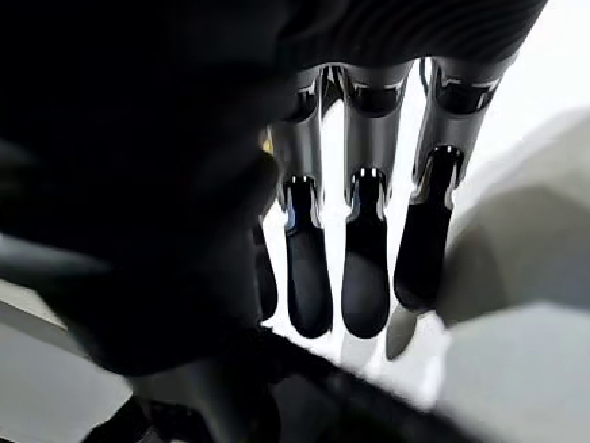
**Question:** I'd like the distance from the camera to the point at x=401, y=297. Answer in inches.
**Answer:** Close to 5.2 inches.

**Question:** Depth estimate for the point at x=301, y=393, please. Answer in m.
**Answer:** Around 0.072 metres.

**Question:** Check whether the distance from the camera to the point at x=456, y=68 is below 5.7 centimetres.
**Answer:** No

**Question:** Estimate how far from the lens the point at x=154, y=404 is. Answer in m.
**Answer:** It's roughly 0.072 metres from the lens.

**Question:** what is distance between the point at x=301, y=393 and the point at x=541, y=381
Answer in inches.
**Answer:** That's roughly 2.3 inches.

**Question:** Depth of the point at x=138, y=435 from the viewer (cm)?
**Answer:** Its depth is about 7.3 centimetres.

